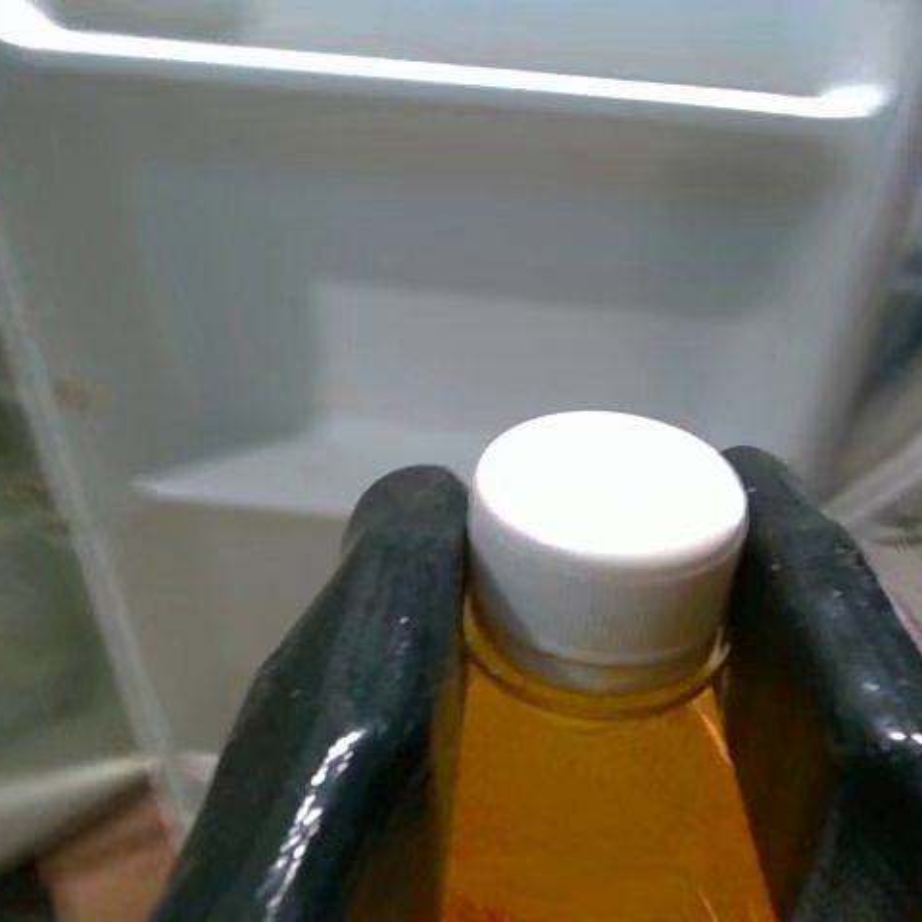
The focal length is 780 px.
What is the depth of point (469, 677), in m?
0.077
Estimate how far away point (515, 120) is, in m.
0.317
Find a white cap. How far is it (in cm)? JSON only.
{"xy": [609, 517], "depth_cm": 7.2}
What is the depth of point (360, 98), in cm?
31.7
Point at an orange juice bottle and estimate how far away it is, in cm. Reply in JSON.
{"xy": [558, 634], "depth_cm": 7.2}
